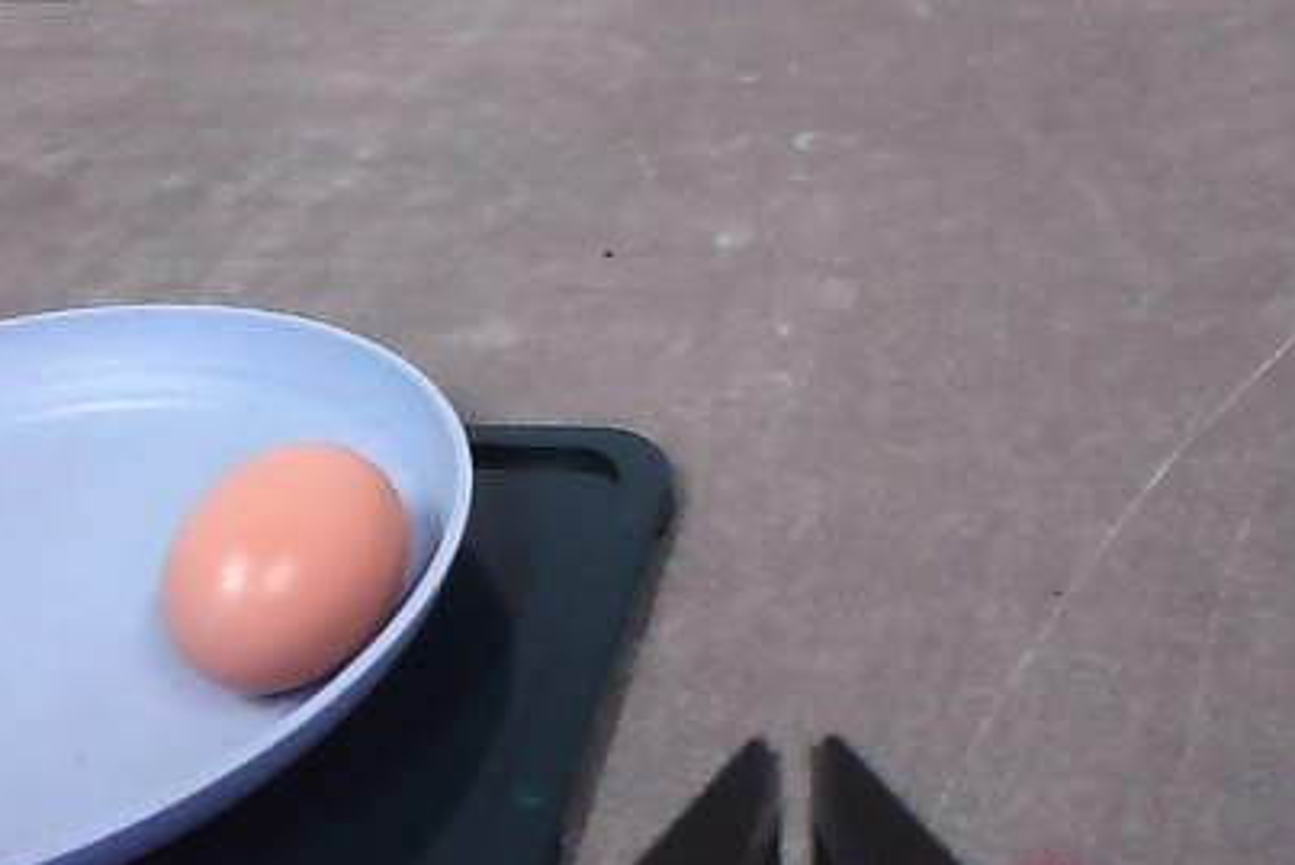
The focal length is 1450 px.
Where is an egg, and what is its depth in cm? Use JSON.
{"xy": [287, 557], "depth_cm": 27.9}
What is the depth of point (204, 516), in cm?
29.0
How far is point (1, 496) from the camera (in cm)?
35.6
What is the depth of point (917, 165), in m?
0.519
